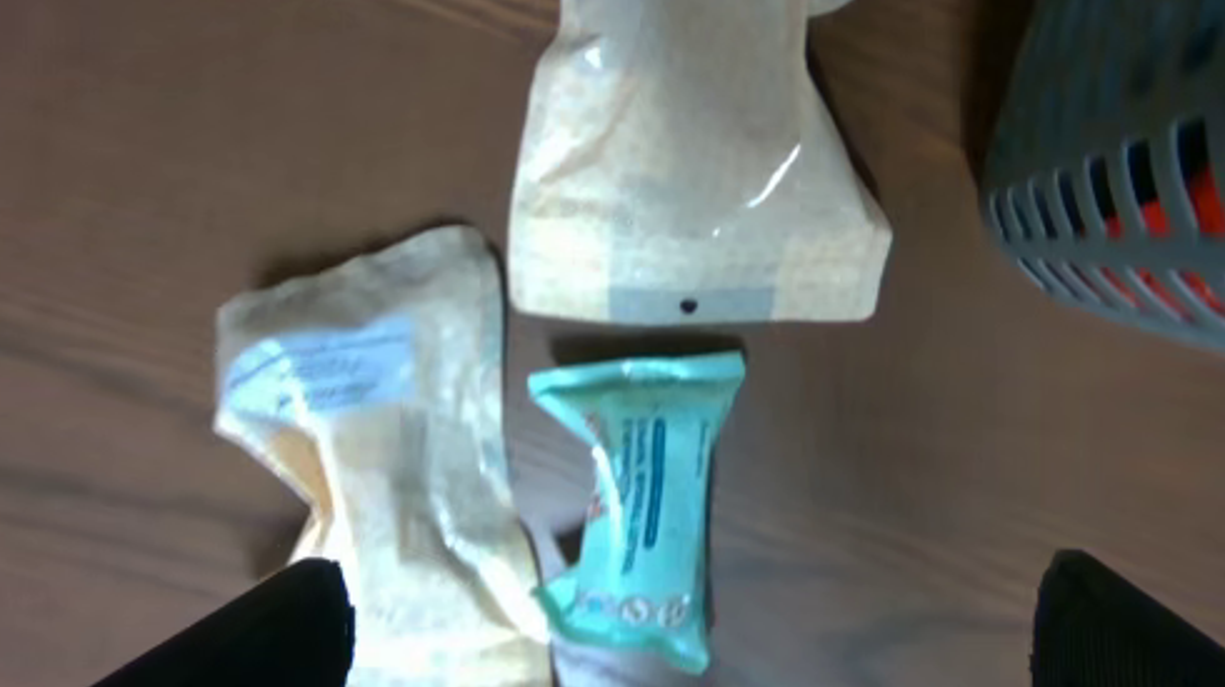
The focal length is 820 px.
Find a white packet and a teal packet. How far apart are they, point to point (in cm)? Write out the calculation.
White packet: at (698, 218), depth: about 31.6 cm
Teal packet: at (643, 405), depth: about 31.7 cm
Difference in the image plane: about 7.6 cm
Depth difference = 31.7 - 31.6 = 0.1 cm
Distance = sqrt(difference in the image plane^2 + depth difference^2) = sqrt(7.6^2 + 0.1^2) = 7.6 cm
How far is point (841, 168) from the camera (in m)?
0.30
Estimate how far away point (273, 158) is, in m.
0.35
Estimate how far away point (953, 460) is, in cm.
35.3
